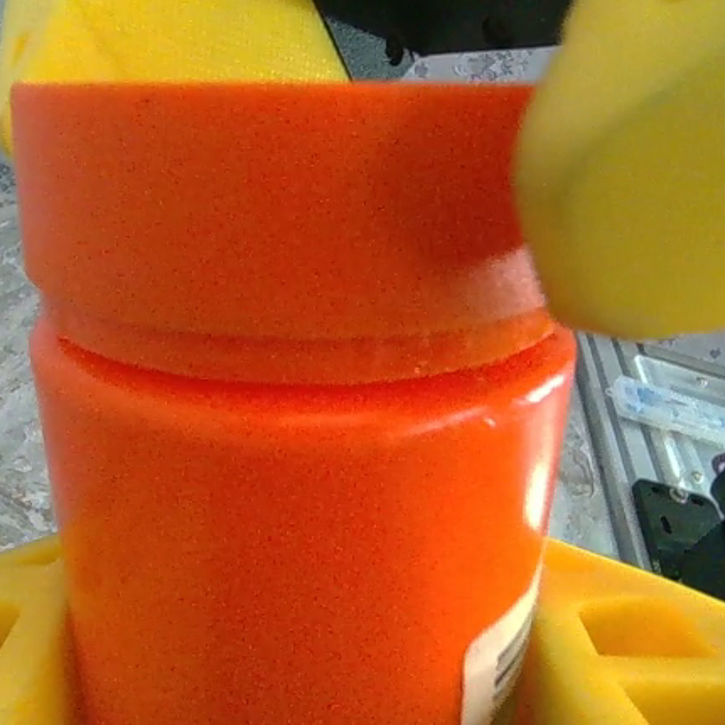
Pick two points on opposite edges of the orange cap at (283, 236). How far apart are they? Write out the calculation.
Real size ≈ 1.9 cm
Opposite edges: (283, 85), (283, 381)
Size in pixels = 381 - 85 = 296 px
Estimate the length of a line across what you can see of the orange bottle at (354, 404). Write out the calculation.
Real size ≈ 4.3 cm
Opposite edges: (41, 404), (565, 404)
Size in pixels = 565 - 41 = 524 px
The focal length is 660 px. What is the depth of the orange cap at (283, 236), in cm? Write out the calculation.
Distance = focal length · real size / size in pixels = 660 · 1.9 / 296 = 4.2 cm
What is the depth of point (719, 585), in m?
0.437
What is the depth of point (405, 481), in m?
0.046
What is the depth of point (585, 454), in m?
0.571
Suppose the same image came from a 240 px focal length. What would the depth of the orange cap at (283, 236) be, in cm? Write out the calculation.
Distance = focal length · real size / size in pixels = 240 · 1.9 / 296 = 1.5 cm
